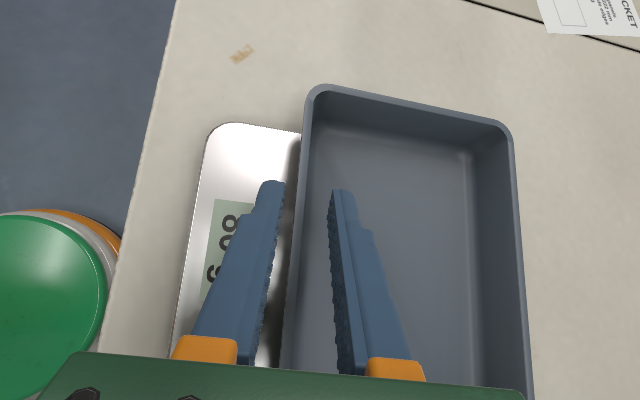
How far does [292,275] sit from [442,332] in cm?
11.6

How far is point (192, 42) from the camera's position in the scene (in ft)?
0.811

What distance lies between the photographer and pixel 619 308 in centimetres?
28.5

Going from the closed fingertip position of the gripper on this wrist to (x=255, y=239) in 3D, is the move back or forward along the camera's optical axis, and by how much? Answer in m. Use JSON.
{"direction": "back", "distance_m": 0.056}

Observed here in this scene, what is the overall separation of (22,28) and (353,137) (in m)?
1.195

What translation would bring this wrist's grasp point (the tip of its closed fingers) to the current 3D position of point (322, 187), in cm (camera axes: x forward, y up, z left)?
(5.6, 0.8, -0.8)

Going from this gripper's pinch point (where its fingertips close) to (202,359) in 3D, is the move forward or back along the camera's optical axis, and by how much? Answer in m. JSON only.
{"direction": "back", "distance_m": 0.101}

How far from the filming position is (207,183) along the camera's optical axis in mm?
208

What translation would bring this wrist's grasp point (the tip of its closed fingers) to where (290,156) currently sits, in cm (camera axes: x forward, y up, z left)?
(5.7, 2.9, 1.3)

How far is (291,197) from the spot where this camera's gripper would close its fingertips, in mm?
52

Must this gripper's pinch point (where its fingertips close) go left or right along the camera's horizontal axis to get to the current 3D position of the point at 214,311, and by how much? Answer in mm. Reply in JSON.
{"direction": "left", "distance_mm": 19}

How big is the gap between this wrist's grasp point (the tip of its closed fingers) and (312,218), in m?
0.050

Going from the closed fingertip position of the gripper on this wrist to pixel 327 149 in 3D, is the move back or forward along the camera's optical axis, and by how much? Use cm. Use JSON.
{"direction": "forward", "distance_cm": 6.3}

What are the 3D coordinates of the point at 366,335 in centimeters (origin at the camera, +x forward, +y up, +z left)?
(8.2, -3.3, -1.1)

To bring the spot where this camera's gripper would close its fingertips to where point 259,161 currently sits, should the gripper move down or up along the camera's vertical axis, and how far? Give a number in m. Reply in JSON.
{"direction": "up", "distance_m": 0.025}

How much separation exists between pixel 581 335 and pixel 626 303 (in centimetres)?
6.0

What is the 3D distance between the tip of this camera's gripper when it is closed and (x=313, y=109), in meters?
0.071

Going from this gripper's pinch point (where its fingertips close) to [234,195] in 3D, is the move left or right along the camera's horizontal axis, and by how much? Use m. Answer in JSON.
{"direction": "left", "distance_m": 0.047}

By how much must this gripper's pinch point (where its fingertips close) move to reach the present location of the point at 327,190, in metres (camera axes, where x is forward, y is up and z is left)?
(0.056, 0.006, -0.012)

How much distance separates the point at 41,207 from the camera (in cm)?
85.2
